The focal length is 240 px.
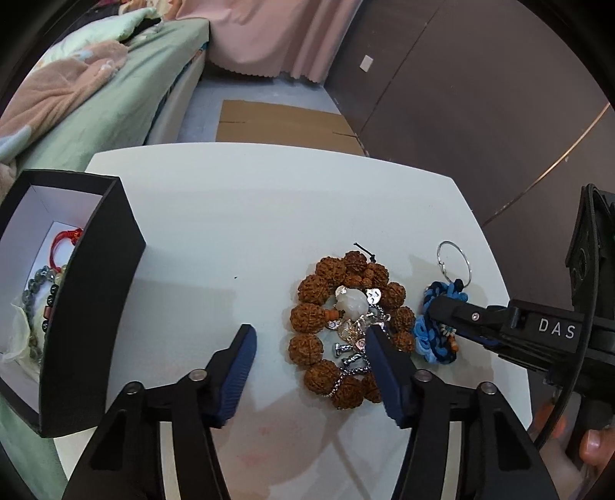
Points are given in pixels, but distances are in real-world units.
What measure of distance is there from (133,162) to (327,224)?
175 millimetres

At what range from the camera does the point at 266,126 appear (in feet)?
2.979

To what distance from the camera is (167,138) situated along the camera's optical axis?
0.466 metres

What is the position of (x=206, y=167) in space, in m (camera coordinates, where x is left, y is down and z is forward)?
(0.082, -0.079, 0.163)

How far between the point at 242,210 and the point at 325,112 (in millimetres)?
1267

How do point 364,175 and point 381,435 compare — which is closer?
point 381,435

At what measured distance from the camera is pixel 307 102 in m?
1.124

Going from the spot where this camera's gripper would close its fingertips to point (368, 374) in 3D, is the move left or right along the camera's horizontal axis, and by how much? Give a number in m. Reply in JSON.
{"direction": "right", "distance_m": 0.035}

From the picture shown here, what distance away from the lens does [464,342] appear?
16.9 centimetres

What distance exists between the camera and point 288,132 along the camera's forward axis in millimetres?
929

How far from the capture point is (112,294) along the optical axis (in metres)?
0.090

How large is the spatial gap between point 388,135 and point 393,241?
893mm

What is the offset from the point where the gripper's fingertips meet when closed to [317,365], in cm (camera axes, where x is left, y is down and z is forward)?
(-0.4, 1.7, -1.3)

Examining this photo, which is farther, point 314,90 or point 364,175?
point 314,90

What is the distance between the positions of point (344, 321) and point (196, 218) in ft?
0.380

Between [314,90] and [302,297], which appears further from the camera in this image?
[314,90]

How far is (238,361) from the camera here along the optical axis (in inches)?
3.46

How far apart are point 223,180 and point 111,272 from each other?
108 millimetres

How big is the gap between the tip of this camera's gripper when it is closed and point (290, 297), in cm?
2.3

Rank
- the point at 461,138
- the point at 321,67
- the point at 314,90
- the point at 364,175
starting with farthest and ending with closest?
1. the point at 314,90
2. the point at 321,67
3. the point at 461,138
4. the point at 364,175

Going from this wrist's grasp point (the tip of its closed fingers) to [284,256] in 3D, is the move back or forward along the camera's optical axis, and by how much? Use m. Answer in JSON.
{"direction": "forward", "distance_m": 0.022}

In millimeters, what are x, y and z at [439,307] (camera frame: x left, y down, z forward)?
(-90, 27, 145)

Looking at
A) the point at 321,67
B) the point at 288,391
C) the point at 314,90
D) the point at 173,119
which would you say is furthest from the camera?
the point at 314,90

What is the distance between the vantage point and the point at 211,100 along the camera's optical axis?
0.902 metres

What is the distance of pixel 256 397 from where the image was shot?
0.111m

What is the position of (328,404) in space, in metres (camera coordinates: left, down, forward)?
(-0.011, 0.078, 0.120)

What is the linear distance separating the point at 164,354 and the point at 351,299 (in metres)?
0.109
